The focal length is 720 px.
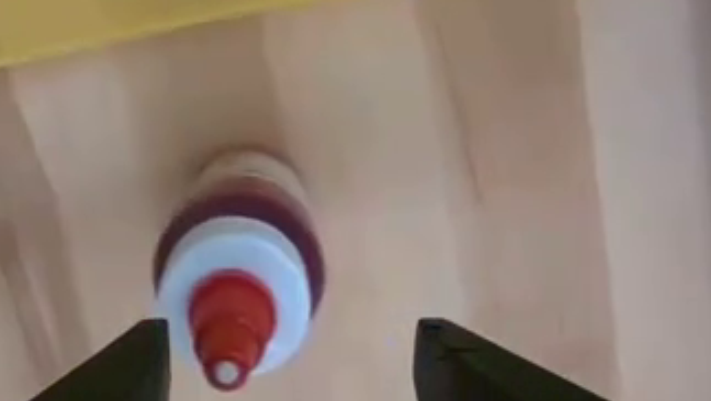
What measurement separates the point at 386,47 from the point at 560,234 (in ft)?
0.26

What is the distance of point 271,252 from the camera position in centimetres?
12.3

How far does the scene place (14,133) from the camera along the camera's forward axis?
0.666 feet

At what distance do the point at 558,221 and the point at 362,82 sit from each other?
0.07m

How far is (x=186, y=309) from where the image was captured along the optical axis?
0.391ft

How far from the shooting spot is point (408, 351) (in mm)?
232

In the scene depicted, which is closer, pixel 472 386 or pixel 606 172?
pixel 472 386

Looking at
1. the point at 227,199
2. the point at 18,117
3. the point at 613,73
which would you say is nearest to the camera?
the point at 227,199

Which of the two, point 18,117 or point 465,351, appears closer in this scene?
point 465,351

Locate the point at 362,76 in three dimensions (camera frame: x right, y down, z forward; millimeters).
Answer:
(1, -36, 214)

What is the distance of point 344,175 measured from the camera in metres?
0.22

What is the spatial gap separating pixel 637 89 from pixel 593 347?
0.08m

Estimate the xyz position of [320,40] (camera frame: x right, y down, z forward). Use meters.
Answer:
(-0.011, -0.046, 0.210)

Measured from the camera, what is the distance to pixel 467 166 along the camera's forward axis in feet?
0.73

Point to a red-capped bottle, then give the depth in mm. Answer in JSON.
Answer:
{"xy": [241, 274], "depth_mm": 120}

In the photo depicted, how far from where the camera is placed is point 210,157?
212mm

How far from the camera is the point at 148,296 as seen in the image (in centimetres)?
21.8

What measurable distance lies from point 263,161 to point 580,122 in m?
0.09
